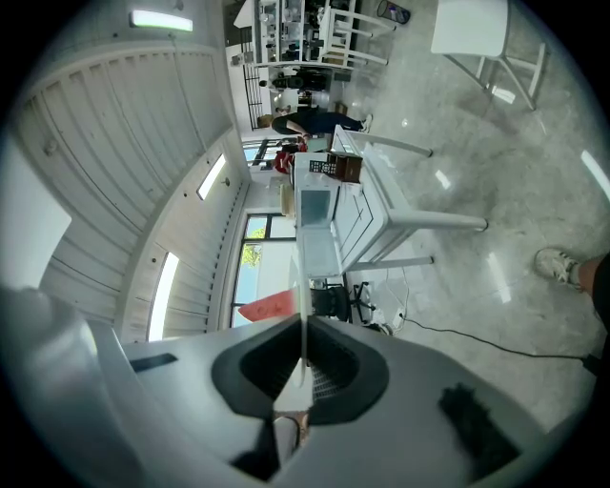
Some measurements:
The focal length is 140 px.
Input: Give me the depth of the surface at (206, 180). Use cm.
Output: Somewhere near 198.1 cm.
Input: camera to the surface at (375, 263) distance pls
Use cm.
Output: I'd estimate 89.2 cm.
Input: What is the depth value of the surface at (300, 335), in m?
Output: It's 0.096 m away.
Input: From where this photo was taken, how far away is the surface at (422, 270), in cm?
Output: About 101.1 cm.
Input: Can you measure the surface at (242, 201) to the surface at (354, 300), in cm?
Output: It comes to 396.6 cm.
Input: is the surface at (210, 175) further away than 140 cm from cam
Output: Yes.
